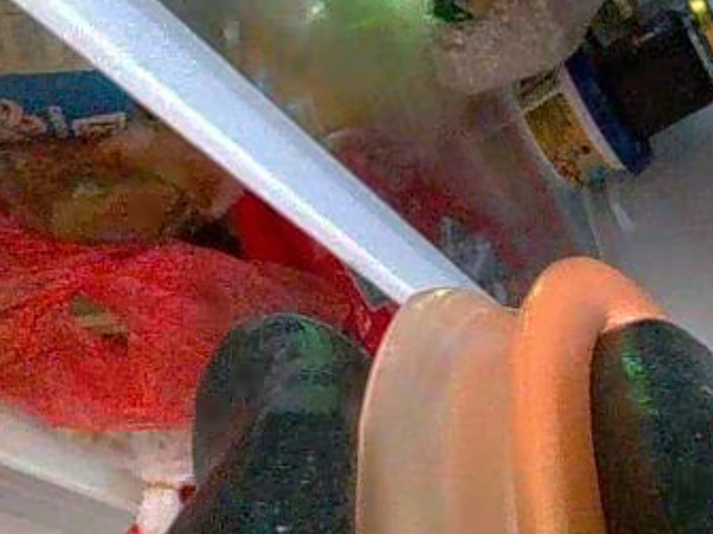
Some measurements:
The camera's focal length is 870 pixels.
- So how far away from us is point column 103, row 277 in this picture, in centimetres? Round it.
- I'd say 38 centimetres.
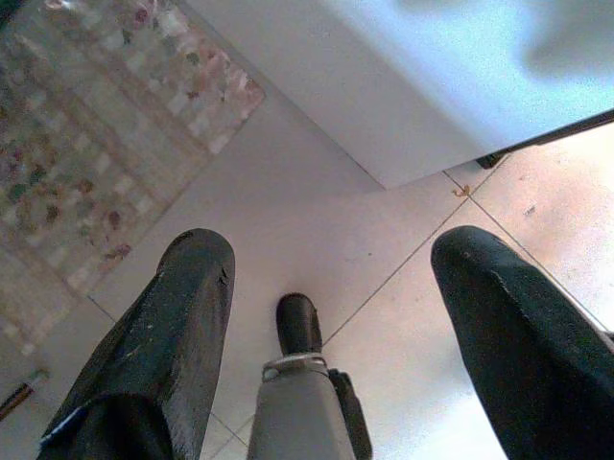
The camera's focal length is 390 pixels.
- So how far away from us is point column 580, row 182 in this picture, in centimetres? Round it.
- I'd say 63 centimetres.
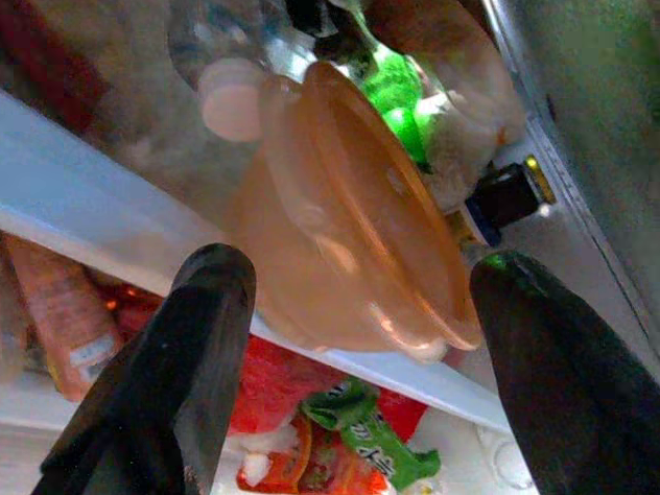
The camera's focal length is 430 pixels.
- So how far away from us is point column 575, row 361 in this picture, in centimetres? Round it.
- I'd say 6 centimetres.
